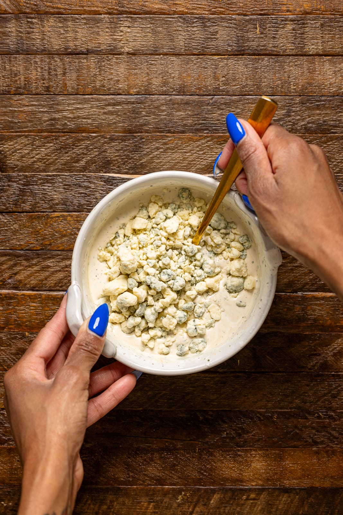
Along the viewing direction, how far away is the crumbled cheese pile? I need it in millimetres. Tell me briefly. Somewhere near 466 mm.
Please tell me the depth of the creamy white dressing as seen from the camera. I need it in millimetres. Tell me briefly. It's about 486 mm away.
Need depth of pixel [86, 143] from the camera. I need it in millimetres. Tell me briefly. Close to 522 mm.
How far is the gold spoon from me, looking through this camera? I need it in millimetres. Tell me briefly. It's roughly 429 mm from the lens.
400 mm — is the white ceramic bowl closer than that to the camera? No
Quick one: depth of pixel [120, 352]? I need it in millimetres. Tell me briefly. Somewhere near 454 mm.
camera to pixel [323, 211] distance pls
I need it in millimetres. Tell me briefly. It's 415 mm away.
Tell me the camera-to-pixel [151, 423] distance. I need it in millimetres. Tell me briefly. I'd estimate 530 mm.
